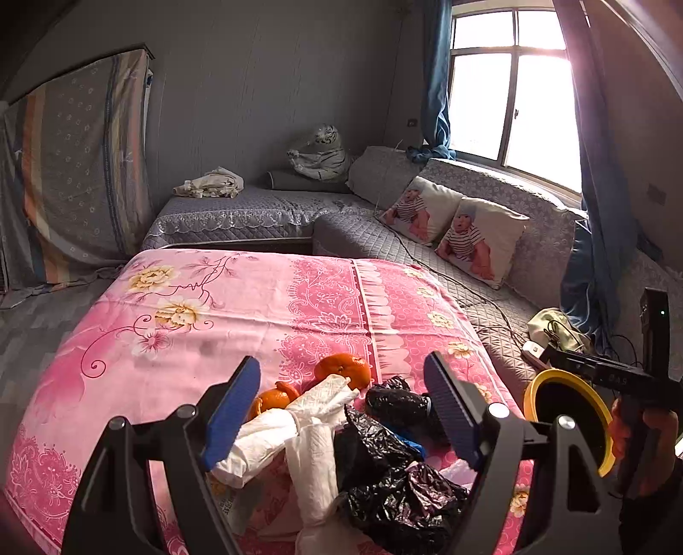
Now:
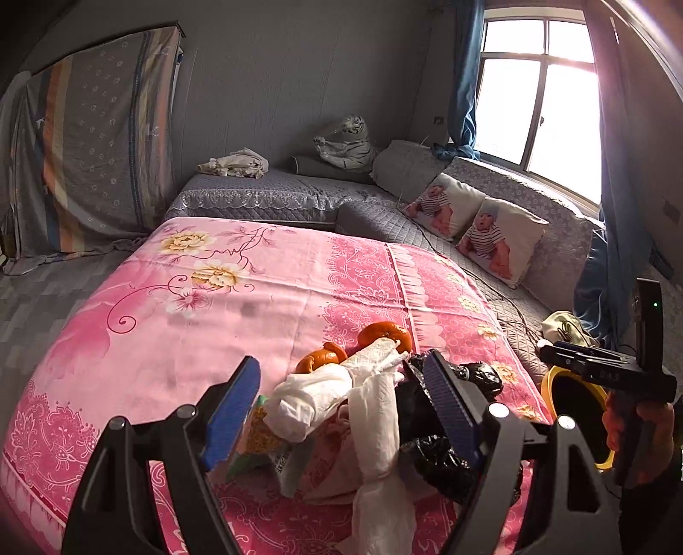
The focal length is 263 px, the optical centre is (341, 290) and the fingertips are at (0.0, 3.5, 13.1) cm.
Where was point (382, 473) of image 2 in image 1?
[318, 521]
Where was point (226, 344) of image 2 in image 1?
[186, 385]
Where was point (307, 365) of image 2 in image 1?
[256, 407]
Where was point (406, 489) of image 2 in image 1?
[348, 533]
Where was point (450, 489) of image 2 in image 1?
[384, 540]
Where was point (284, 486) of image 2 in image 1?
[233, 525]
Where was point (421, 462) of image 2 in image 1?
[351, 516]
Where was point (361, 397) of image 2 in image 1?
[293, 449]
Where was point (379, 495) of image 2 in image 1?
[316, 540]
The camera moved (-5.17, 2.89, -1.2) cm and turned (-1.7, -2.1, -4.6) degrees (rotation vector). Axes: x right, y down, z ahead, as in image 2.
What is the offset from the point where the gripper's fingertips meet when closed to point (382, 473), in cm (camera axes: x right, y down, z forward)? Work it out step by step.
Match in image 1: (318, 521)
Lens distortion: too large to triangulate
Depth ≈ 14.4 cm
Right of the camera ≈ 2.8 cm
Down from the camera ≈ 12.3 cm
From the fingertips = (right, down, depth) - fingertips = (2.8, 12.3, 14.4) - (0.0, 3.5, 13.1) = (2.8, 8.8, 1.3) cm
Would the fingertips close on that exact spot? no
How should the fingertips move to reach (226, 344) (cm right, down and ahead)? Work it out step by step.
Match in image 1: (186, 385)
Lens distortion: too large to triangulate
Depth ≈ 28.8 cm
Right of the camera ≈ -13.7 cm
Down from the camera ≈ 6.4 cm
From the fingertips = (right, down, depth) - fingertips = (-13.7, 6.4, 28.8) - (0.0, 3.5, 13.1) = (-13.7, 2.9, 15.7) cm
Would the fingertips close on that exact spot? no
